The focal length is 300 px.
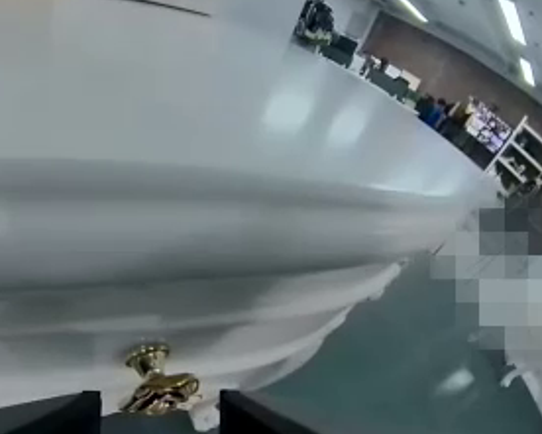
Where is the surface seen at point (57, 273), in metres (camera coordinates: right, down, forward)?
(-0.039, 0.010, 0.045)

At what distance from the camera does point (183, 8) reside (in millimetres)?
268

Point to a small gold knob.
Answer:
(160, 385)

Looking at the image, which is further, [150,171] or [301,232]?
[301,232]

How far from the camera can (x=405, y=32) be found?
545.5cm

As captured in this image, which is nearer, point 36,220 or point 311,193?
point 36,220

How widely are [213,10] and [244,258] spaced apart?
33.5cm

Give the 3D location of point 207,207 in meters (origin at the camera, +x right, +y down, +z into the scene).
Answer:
(-0.010, -0.002, 0.047)

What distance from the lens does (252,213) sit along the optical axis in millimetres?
52

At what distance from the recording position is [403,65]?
18.632 feet

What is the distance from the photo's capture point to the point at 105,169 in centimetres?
3.6

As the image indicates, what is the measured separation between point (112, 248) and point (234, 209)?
0.02m

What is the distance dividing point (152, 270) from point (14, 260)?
0.03m

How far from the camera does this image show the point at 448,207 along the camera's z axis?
112 mm

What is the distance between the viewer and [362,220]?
7.1 cm

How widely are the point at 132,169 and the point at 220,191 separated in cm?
1.5

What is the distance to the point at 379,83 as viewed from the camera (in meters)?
5.23
